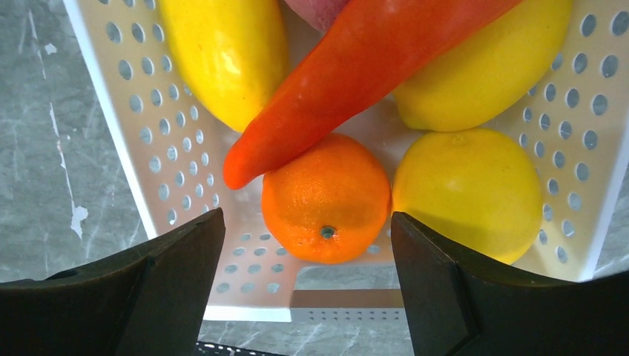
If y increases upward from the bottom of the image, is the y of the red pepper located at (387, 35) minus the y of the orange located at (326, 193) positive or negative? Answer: positive
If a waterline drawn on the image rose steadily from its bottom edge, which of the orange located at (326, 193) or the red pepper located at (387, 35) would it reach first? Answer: the orange
